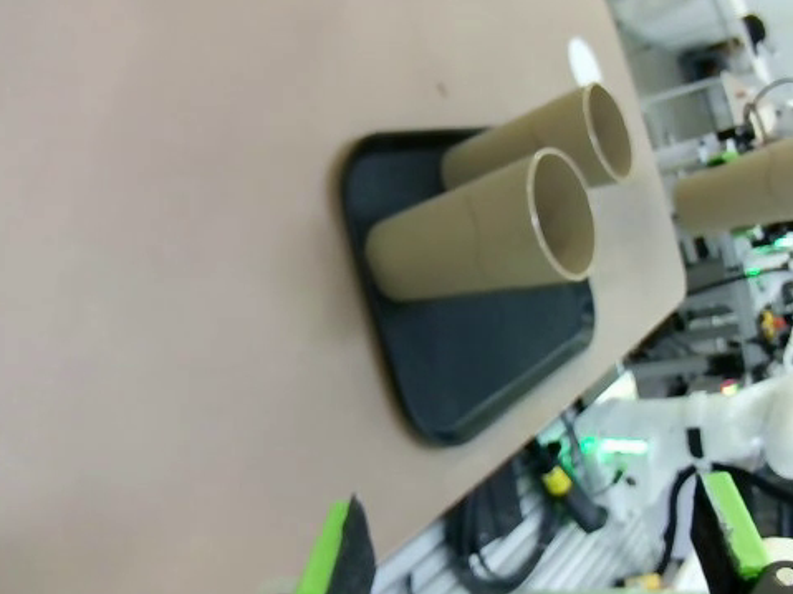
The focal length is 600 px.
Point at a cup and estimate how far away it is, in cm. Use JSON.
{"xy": [578, 123], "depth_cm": 44.3}
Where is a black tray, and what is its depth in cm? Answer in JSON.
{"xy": [466, 354], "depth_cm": 52.1}
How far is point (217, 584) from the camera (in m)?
0.303
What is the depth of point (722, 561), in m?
0.094
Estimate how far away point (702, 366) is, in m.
2.432
